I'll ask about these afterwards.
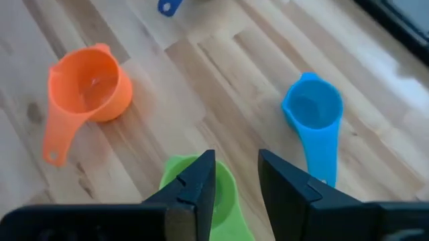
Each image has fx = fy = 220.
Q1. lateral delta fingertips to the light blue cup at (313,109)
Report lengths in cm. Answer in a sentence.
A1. The left/right displacement of the light blue cup at (313,109) relative to the tool tip is 10.6 cm to the right.

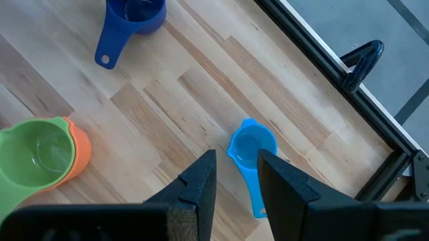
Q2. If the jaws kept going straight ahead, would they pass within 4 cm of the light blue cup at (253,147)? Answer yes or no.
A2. no

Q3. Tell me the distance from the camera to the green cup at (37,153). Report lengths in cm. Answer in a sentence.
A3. In camera coordinates, the green cup at (37,153) has a depth of 28.4 cm.

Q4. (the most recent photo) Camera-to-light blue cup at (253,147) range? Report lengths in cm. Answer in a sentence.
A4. The light blue cup at (253,147) has a depth from the camera of 31.2 cm.

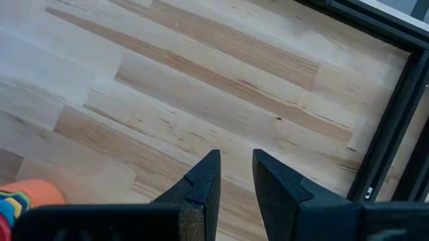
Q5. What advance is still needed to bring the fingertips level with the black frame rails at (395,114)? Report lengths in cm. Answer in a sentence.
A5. To be level with the black frame rails at (395,114), the gripper must still advance 15.7 cm.

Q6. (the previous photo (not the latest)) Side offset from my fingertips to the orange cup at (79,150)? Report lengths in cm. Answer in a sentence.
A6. The off-center distance of the orange cup at (79,150) from the gripper centerline is 17.9 cm to the left.

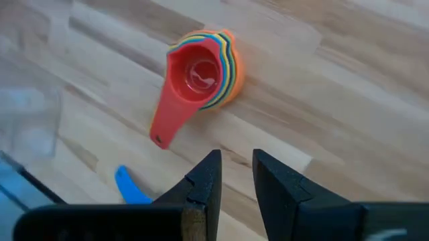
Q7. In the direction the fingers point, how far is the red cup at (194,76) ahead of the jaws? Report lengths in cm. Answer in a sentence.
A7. Projected onto the approach axis, the distance from the fingertips to the red cup at (194,76) comes to 14.6 cm.

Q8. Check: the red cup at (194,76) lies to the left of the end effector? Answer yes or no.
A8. yes

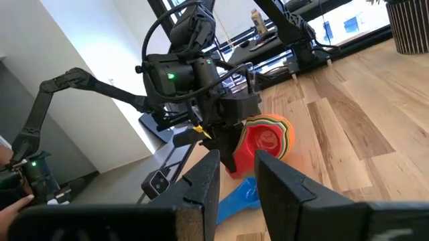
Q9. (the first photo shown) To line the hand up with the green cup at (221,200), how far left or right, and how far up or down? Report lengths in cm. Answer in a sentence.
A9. Centering the claw on the green cup at (221,200) means moving it 0.8 cm to the left and 10.2 cm down.

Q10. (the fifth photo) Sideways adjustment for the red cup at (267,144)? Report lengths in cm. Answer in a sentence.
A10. The lateral offset of the red cup at (267,144) from the gripper fingertips is 6.7 cm to the right.

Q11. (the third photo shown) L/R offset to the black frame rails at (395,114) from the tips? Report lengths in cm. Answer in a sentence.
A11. The lateral offset of the black frame rails at (395,114) from the gripper fingertips is 20.7 cm to the right.

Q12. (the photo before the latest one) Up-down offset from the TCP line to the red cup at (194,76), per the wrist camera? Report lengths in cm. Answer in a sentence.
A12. To line the gripper up with the red cup at (194,76) in its own frame, it must move 1.8 cm up.

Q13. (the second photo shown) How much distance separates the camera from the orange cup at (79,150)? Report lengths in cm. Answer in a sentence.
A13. The distance from the camera to the orange cup at (79,150) is 26.0 cm.

